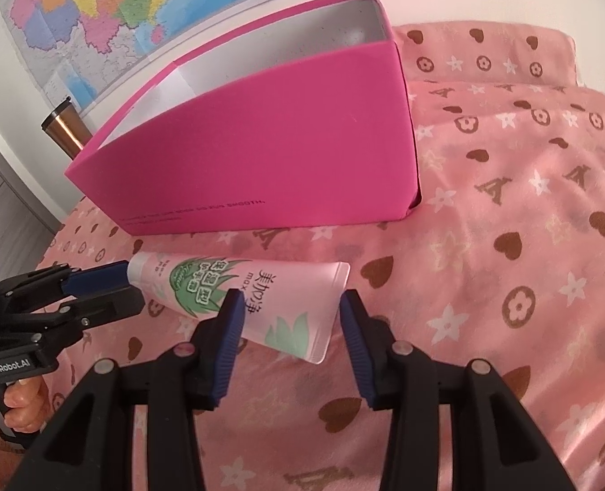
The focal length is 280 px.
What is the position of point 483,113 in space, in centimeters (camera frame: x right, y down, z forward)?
(16.2, -11.3, 18.4)

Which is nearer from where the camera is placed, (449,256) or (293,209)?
(449,256)

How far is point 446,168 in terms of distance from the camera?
163 millimetres

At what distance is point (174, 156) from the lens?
0.146 metres

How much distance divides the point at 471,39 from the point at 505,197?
0.754ft

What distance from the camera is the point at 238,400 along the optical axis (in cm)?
12.5

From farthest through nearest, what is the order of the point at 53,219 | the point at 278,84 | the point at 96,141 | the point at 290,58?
the point at 53,219, the point at 290,58, the point at 96,141, the point at 278,84

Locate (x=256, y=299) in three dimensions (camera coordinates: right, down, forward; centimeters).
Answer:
(-2.2, 2.6, 12.8)

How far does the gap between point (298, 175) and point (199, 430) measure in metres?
0.151

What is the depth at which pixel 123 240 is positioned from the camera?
0.876ft

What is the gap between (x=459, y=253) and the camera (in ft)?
0.426

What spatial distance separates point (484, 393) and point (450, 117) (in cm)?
21.7

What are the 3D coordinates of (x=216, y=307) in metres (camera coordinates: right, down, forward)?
(-0.043, 0.031, 0.131)

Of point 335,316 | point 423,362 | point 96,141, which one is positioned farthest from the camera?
point 96,141

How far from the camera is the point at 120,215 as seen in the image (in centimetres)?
22.9

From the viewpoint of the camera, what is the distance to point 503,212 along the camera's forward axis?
13.0 cm

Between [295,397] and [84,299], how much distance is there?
0.123 m

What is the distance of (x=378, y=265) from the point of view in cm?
14.7

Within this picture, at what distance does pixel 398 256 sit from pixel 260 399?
0.341ft

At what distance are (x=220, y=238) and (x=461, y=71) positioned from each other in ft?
1.069

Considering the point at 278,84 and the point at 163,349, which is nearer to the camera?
the point at 278,84

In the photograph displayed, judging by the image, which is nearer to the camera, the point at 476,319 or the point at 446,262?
the point at 476,319

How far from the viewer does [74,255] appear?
30.2cm
